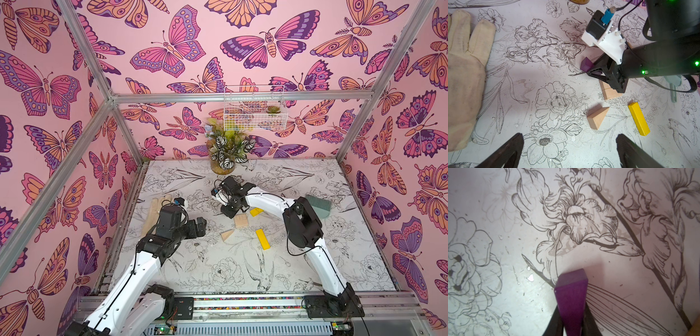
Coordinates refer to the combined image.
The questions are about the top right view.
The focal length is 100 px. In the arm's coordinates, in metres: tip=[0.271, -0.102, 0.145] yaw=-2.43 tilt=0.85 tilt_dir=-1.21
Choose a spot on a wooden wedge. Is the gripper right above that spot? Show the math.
Wooden wedge: pixel (597, 117)
Spot straight below the gripper: (549, 127)
Gap right in the image ~ 0.109 m
Gap up in the image ~ 0.018 m
Image right, in the arm's axes = (cos(yaw), sin(yaw)) = (cos(-2.43), sin(-2.43)) = (-0.757, -0.653)
Image up, in the arm's axes = (-sin(yaw), cos(yaw)) = (0.653, -0.757)
Move = gap right * image right + gap up * image up = 0.109 * (-0.757, -0.653) + 0.018 * (0.653, -0.757) = (-0.071, -0.085) m
New position = tip + move = (0.271, -0.102) + (-0.071, -0.085) = (0.200, -0.187) m
Distance to move = sqrt((-0.071)**2 + (-0.085)**2) = 0.111 m
Lined up (within 0.02 m)? 0.111 >= 0.02, so no
